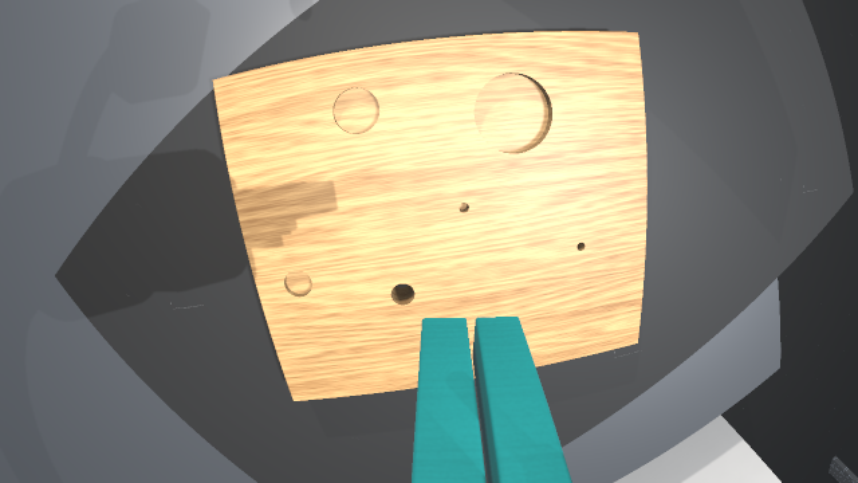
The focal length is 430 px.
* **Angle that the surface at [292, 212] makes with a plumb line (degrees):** 90°
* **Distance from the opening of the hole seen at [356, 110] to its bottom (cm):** 0.4 cm
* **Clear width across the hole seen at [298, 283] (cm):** 1.4 cm
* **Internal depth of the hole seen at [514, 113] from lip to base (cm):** 0.6 cm
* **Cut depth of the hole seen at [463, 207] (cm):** 0.6 cm
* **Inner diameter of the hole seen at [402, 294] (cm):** 1.2 cm
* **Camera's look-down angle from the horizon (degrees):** 72°
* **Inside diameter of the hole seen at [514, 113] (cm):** 3.8 cm
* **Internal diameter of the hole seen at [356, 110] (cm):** 2.1 cm
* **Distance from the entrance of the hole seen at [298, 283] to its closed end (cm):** 0.4 cm
